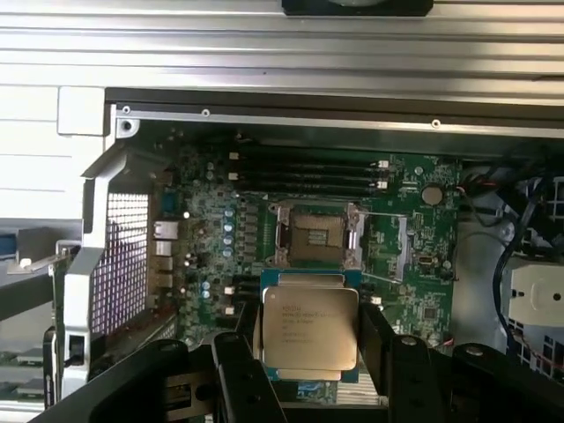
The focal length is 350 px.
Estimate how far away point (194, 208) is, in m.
0.37
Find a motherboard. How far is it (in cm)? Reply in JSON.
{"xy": [243, 207], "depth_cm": 36.4}
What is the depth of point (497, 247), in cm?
36.2
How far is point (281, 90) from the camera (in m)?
0.38
